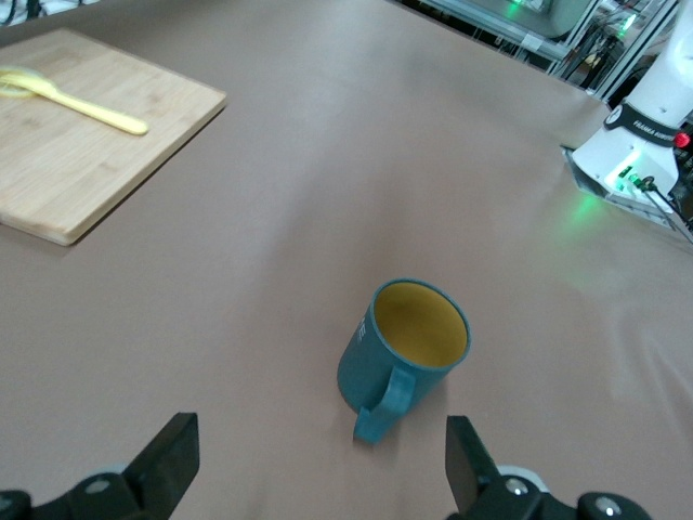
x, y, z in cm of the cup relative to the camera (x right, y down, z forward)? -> (5.3, 6.0, 35.1)
